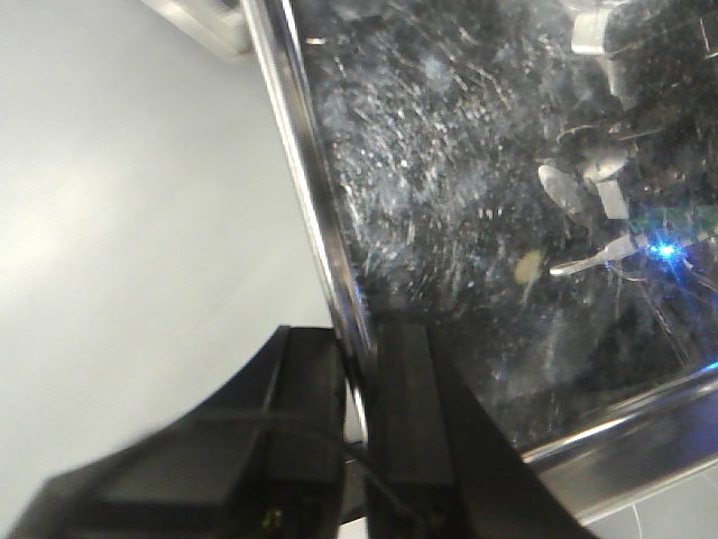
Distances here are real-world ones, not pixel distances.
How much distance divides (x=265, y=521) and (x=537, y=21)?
141mm

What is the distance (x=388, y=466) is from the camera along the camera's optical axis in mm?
74

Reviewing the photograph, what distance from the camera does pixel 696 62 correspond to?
0.525ft

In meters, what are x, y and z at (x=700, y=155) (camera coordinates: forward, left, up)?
(0.163, -0.103, 0.025)

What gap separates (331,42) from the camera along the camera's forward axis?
0.14 metres

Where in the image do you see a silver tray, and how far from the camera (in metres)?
(471, 225), 0.153 metres

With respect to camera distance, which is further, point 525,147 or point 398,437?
point 525,147

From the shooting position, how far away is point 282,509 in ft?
0.25

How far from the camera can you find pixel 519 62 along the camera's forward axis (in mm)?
152

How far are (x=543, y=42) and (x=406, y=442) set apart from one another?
121 millimetres

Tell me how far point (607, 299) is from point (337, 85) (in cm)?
9.8

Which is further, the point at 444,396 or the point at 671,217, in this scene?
the point at 671,217

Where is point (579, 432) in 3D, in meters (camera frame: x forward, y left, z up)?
(0.161, -0.067, -0.054)

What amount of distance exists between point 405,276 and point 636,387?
79 millimetres

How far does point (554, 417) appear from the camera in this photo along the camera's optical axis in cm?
16.3

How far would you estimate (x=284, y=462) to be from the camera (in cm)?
7.7

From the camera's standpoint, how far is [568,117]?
0.15 metres

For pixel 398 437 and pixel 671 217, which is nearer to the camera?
pixel 398 437
